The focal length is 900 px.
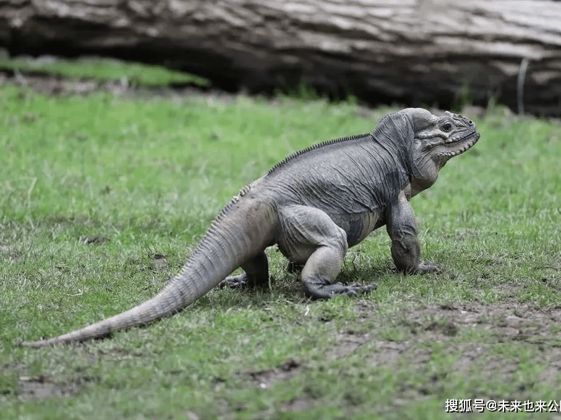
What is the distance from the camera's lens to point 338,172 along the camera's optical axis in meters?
6.51

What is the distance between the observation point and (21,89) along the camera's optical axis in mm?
13153

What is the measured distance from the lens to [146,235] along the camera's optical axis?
26.7 feet

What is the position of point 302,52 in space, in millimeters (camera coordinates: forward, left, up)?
(13300, -320, 2326)

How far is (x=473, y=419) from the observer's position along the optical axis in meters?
4.42

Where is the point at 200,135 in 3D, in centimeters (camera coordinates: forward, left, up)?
(1168, 104, 97)

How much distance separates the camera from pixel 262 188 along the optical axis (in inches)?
248

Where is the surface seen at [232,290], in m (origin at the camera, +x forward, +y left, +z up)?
(6.58, 0.35, -0.59)

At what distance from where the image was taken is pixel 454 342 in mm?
5297

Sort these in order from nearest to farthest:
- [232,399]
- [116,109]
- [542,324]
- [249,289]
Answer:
[232,399] < [542,324] < [249,289] < [116,109]

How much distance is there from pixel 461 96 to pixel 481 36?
92 centimetres

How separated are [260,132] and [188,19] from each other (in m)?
2.50

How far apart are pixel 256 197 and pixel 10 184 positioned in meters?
4.16

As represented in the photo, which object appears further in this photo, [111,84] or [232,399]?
[111,84]

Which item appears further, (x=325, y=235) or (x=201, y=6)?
(x=201, y=6)

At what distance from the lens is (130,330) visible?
18.5 feet

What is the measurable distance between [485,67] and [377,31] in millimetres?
1609

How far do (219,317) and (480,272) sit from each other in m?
2.12

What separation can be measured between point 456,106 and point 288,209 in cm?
757

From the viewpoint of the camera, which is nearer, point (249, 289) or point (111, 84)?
point (249, 289)

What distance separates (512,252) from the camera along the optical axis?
7.33m

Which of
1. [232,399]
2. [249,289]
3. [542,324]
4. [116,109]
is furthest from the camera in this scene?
[116,109]

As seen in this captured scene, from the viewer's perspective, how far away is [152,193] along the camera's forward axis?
9608mm
